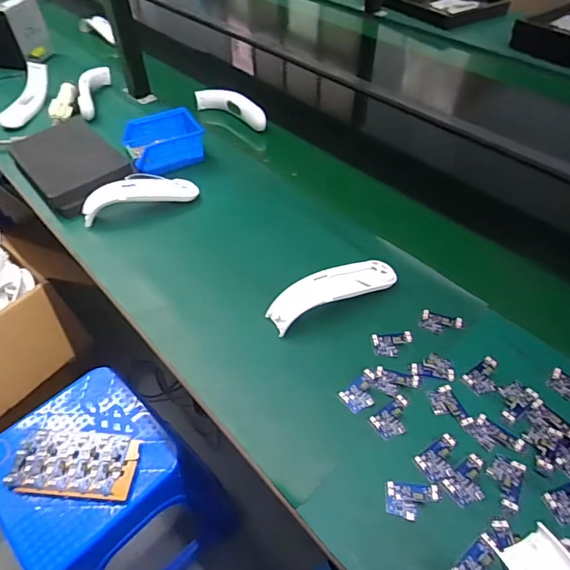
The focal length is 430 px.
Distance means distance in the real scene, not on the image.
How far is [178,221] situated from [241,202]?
4.75 inches

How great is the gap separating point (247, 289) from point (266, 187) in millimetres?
220

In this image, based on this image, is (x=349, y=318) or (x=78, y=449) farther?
(x=78, y=449)

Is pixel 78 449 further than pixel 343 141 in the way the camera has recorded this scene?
No

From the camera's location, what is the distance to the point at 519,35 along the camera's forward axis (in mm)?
1284

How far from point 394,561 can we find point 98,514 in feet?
1.664

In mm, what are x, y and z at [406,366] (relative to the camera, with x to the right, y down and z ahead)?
(159, 106, 566)

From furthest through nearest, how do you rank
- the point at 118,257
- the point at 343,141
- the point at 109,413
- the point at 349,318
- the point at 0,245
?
the point at 343,141 → the point at 0,245 → the point at 109,413 → the point at 118,257 → the point at 349,318

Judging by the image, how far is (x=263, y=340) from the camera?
593mm

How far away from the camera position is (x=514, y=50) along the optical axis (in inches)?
52.95

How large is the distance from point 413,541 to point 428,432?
0.382 ft

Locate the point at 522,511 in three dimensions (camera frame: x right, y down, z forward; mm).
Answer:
(243, 231, 444)

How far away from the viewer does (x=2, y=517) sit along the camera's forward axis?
0.708m

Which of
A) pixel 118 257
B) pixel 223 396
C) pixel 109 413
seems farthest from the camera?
pixel 109 413

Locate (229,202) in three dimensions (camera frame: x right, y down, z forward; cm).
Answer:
(-10.2, -15.2, 80.1)

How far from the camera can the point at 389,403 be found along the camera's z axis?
0.528 meters

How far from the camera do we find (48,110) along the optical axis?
3.188 feet

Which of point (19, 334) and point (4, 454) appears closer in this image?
point (4, 454)

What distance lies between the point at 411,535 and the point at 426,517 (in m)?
0.024

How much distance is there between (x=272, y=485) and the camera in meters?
0.469

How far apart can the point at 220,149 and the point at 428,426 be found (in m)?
0.693

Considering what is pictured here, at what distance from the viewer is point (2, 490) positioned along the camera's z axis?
0.732 metres

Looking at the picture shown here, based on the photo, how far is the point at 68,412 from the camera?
2.734 ft
